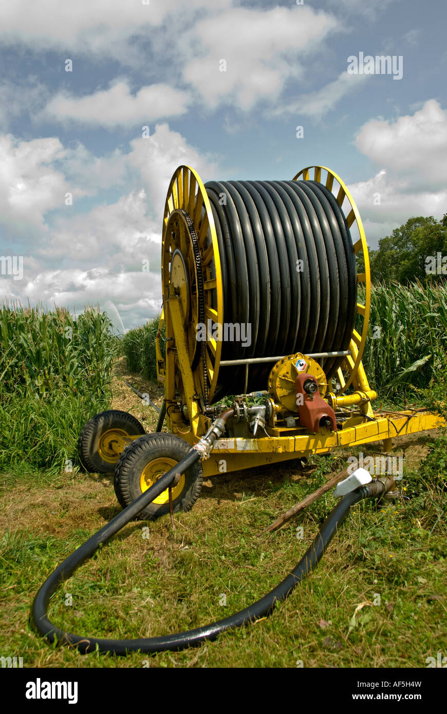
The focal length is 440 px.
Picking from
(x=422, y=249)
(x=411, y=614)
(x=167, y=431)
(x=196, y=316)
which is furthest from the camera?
(x=422, y=249)

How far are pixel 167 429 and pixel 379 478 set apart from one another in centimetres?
416

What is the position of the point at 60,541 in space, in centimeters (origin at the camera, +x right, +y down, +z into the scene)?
(-139, 157, 372)

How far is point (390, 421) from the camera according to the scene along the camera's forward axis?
4.84m

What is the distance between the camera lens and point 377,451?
19.1 ft

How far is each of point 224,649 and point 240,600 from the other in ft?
1.45

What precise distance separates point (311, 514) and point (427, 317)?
18.5 feet

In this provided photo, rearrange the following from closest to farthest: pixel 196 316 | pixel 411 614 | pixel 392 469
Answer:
1. pixel 411 614
2. pixel 392 469
3. pixel 196 316

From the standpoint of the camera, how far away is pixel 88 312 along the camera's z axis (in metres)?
8.98

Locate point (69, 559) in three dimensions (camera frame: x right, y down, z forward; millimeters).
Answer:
(-1056, 1388, 2992)

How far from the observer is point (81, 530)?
12.8 feet

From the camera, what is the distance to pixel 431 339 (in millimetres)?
7898

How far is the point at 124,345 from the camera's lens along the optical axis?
17.2 meters

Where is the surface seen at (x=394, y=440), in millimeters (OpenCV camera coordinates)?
(2346, 1150, 5969)

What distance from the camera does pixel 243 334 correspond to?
182 inches

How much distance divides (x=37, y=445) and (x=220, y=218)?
12.8 feet

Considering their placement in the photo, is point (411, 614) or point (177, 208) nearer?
point (411, 614)

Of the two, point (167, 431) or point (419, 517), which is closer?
point (419, 517)

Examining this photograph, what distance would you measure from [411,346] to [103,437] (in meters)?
5.86

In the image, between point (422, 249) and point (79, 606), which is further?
point (422, 249)

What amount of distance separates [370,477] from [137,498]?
178 centimetres

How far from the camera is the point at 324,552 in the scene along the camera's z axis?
3.13 m

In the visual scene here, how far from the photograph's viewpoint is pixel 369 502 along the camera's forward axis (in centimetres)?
366
